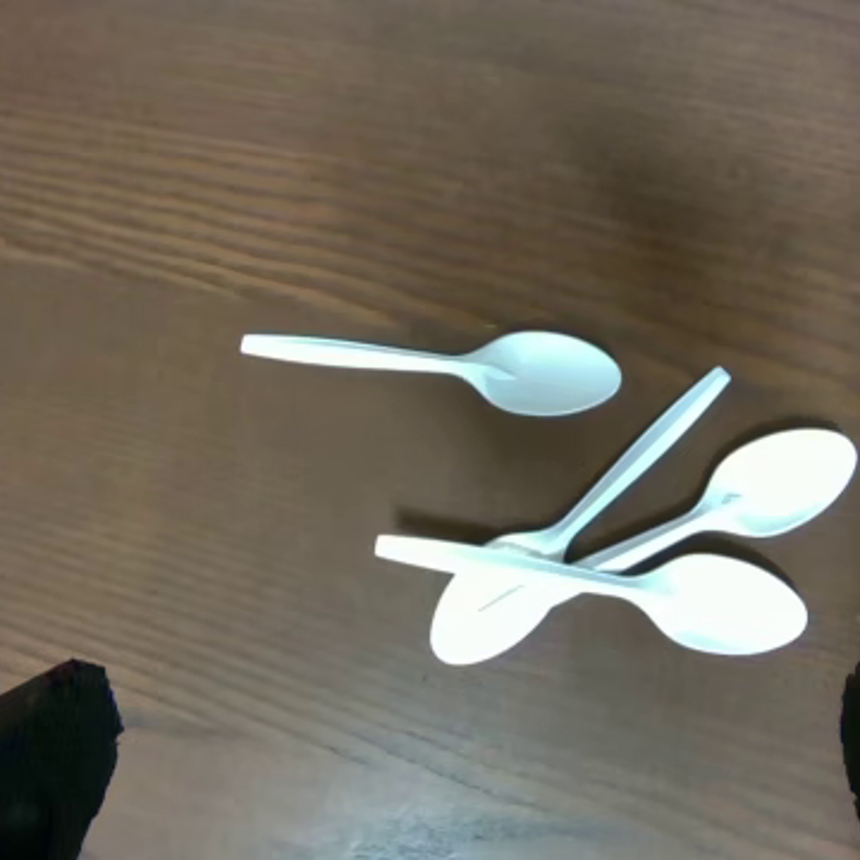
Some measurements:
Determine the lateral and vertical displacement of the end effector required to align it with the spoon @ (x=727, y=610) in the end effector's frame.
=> 10.2 cm right, 12.6 cm down
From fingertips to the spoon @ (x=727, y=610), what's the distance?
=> approx. 23.6 cm
